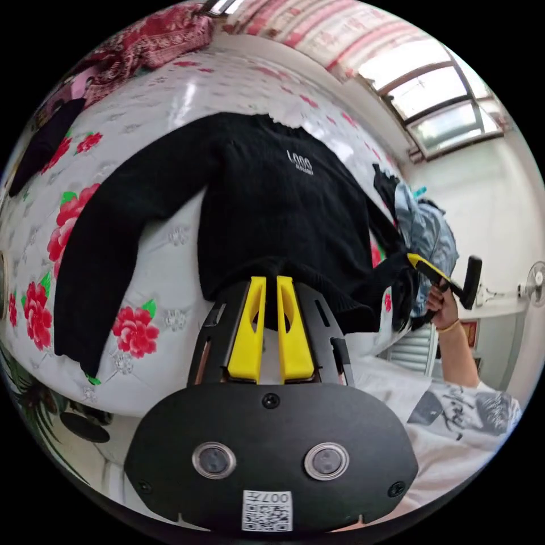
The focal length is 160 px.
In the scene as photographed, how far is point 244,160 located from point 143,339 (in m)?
0.335

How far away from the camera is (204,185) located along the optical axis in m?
0.227

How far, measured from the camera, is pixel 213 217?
22.5 centimetres

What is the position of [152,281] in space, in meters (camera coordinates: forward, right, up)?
(0.181, -0.167, -0.007)

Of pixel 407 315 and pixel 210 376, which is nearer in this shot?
pixel 210 376

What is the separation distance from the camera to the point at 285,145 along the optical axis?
1.030 feet

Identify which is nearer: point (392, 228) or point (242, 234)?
point (242, 234)

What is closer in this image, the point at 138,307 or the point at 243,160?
the point at 138,307

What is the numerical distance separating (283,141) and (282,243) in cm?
28.9

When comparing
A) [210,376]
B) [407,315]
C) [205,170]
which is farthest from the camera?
[407,315]

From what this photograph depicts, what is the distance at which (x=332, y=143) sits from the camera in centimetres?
50.0

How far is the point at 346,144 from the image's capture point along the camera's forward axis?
569 millimetres

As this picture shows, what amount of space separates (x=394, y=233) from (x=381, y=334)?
0.382 m

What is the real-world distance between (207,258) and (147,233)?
10.1 centimetres

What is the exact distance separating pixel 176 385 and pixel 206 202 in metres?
0.280

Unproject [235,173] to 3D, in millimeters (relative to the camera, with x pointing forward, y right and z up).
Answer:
(235, -65, 176)

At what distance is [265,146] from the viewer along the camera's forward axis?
281 mm

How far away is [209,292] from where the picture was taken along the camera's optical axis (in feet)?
0.692

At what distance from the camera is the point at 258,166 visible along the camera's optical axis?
0.259 meters

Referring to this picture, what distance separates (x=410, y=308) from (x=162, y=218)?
814 millimetres

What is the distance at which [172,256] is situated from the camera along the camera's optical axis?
0.199 metres

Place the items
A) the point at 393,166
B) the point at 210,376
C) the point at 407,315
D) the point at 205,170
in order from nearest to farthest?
the point at 210,376 < the point at 205,170 < the point at 407,315 < the point at 393,166

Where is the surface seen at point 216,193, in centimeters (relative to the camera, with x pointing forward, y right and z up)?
(22.9, -9.3, 13.5)
